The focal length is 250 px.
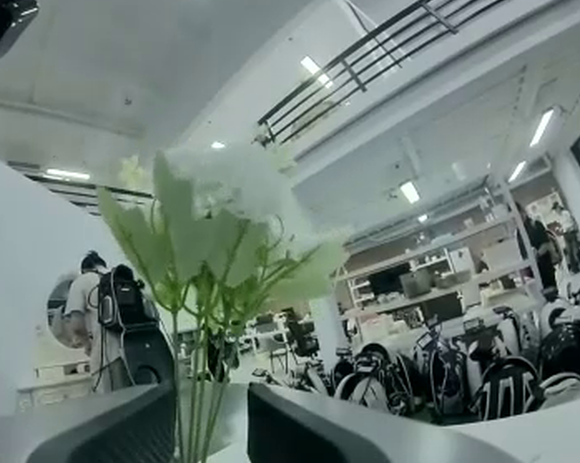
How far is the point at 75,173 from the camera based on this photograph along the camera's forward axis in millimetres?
5331

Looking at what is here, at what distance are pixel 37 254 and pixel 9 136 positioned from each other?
18.187 ft

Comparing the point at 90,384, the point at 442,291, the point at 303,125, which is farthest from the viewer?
the point at 303,125

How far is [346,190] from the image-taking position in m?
3.98

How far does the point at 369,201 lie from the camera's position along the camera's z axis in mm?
4740

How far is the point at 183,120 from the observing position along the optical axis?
188.68 inches

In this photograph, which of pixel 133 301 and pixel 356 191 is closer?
pixel 133 301

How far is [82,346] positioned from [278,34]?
483.7cm

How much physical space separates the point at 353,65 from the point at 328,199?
1.92m

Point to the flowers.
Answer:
(210, 231)

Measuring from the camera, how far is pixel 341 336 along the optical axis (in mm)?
2587

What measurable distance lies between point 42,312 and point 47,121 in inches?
215.13

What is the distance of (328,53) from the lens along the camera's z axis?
16.275 feet

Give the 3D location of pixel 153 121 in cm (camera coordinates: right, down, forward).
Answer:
(-303.0, -270.7, 514.9)

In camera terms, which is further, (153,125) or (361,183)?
(153,125)

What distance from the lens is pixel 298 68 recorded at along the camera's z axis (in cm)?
513.4

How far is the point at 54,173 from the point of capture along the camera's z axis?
476.9cm

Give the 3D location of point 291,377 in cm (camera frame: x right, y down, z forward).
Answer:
(7.0, 124.1, 198.3)
